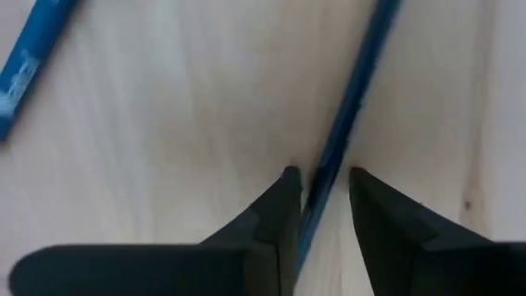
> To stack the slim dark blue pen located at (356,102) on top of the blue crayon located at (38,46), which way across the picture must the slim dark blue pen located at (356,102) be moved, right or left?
Left.
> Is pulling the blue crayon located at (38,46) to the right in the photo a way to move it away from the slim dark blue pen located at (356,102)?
No.
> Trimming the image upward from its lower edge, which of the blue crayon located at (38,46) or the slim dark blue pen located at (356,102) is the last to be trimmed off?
The blue crayon.
